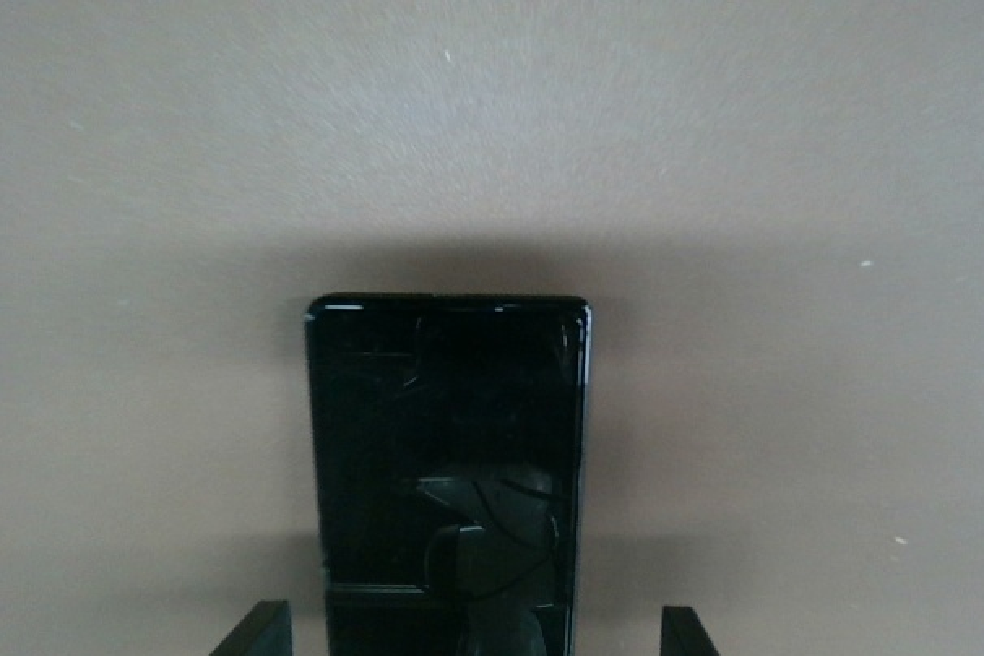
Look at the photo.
**Question:** How far must I translate sideways so my jaws align with the phone at (448, 397)?
**Answer:** Left by 0.6 centimeters.

**Question:** Which vertical adjustment, up or down in the camera picture, aims the jaws straight at the phone at (448, 397)?
**Answer:** Up.

